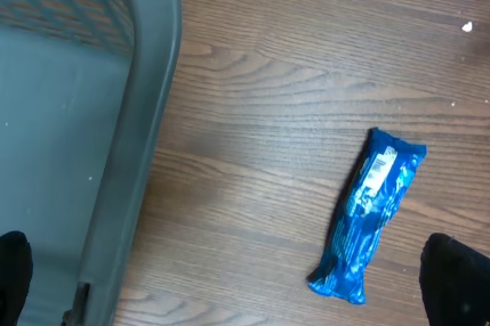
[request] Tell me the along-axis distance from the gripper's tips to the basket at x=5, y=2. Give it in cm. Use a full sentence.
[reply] Looking down the gripper's axis, the fingertips are behind the basket at x=5, y=2 by 26 cm.
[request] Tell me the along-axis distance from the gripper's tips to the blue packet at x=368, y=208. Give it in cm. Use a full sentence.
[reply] Looking down the gripper's axis, the fingertips are behind the blue packet at x=368, y=208 by 24 cm.
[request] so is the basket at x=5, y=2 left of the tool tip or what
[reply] yes
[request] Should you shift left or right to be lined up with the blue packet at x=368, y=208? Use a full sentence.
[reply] Horizontally, the blue packet at x=368, y=208 is offset from the gripper to the right.
